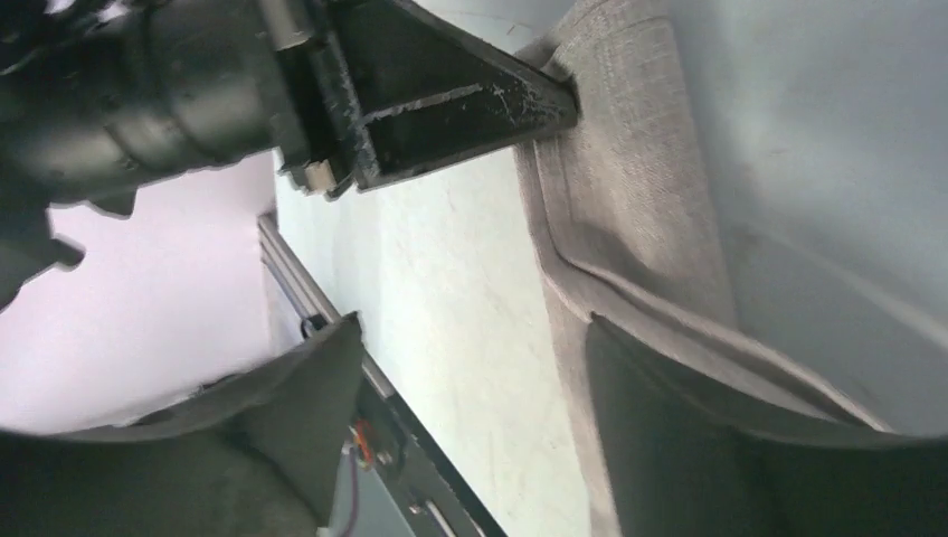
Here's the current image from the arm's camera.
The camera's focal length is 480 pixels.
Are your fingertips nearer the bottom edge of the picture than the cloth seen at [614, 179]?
yes
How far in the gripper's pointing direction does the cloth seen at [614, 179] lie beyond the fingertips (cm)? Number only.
4.7
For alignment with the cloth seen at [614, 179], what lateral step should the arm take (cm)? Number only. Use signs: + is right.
+4.9
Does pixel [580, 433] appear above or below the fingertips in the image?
below
